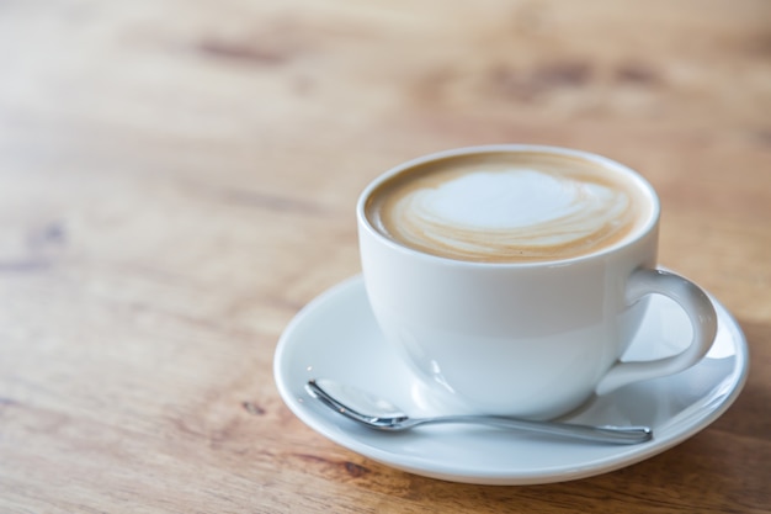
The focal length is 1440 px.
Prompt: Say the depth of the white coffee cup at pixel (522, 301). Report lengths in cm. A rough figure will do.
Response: 43 cm

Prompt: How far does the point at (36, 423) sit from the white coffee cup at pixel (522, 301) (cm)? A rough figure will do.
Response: 18 cm

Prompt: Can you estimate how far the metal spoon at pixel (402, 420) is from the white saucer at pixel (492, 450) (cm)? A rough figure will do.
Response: 3 cm

